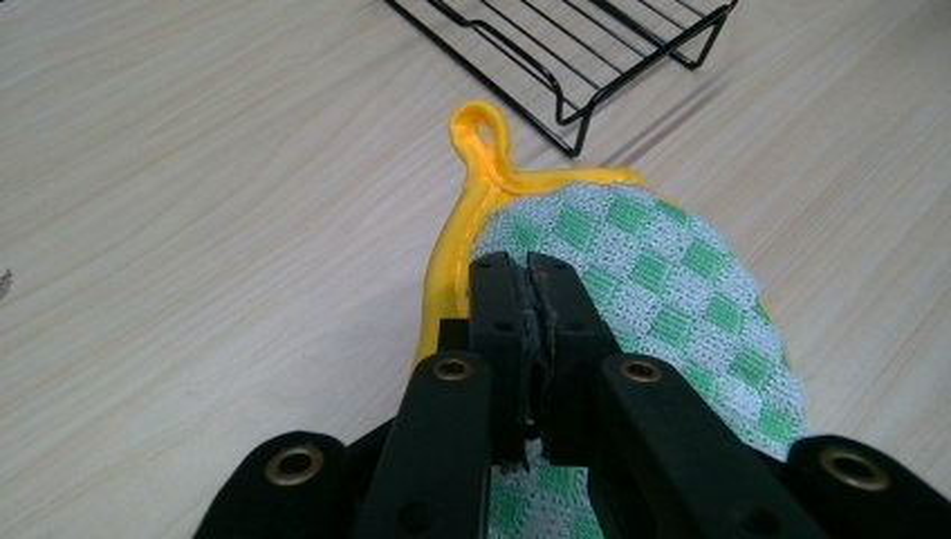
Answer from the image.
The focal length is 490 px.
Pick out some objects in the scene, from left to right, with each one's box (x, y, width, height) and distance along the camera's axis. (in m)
black wire rack: [386, 0, 352, 157]; 0.299 m
green checkered pot holder: [471, 182, 336, 357]; 0.142 m

